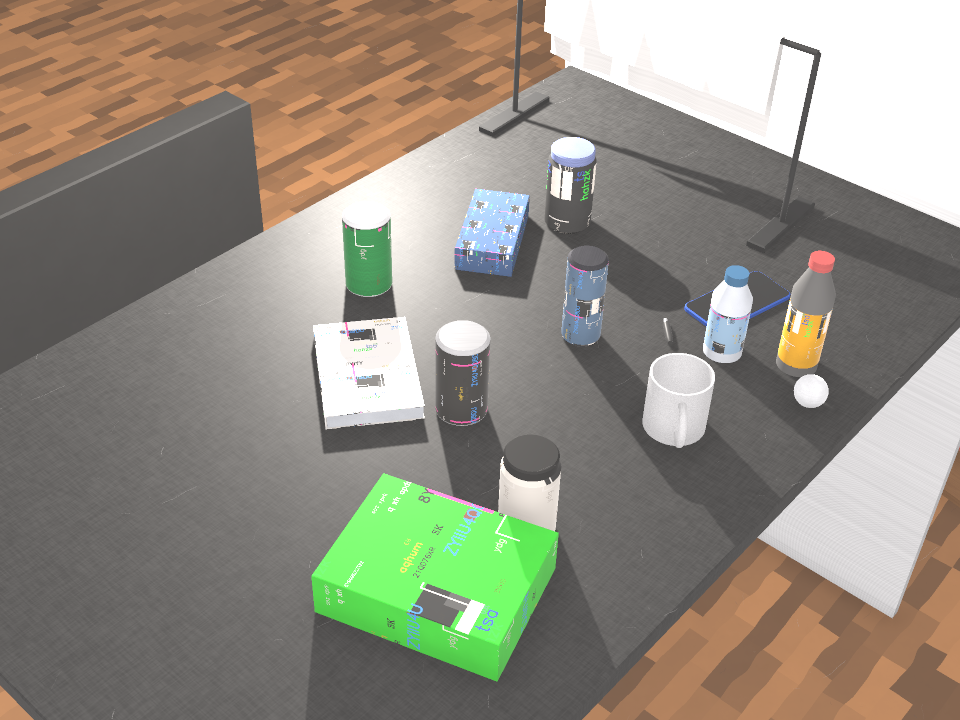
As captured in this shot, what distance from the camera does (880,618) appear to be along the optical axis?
2434mm

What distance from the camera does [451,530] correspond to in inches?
53.34

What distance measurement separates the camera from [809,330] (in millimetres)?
1604

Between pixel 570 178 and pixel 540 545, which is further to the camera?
pixel 570 178

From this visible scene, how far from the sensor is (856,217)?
1947 mm

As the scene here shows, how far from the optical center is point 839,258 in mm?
1862

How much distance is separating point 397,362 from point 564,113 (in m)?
0.739

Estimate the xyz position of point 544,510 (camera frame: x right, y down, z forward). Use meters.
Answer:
(0.071, 0.165, 1.380)

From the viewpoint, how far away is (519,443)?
137.4 centimetres

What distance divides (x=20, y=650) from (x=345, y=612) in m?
0.335

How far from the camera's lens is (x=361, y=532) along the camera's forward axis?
1.350 metres

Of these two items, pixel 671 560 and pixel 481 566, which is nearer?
pixel 481 566

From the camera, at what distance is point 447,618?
4.151 feet

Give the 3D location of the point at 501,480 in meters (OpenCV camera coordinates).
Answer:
(0.024, 0.132, 1.377)

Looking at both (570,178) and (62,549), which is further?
(570,178)

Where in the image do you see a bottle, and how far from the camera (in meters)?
(807,317), 1.592 meters

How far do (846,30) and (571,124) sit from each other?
476 millimetres

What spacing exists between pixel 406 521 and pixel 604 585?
22.9cm
